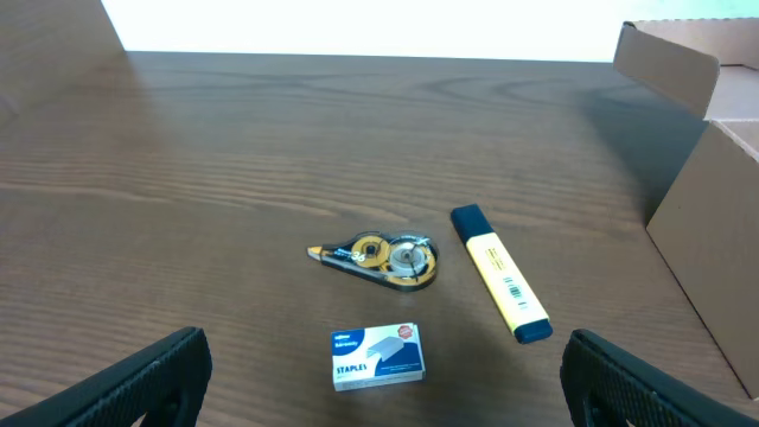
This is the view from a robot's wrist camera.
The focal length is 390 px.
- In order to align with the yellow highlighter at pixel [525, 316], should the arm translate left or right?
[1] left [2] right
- 2
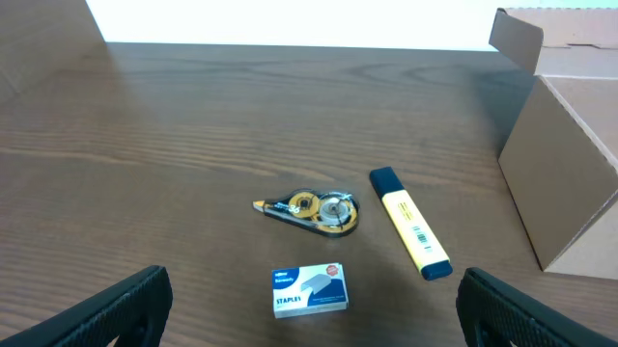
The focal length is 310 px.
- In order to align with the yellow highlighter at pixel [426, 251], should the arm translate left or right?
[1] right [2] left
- 1
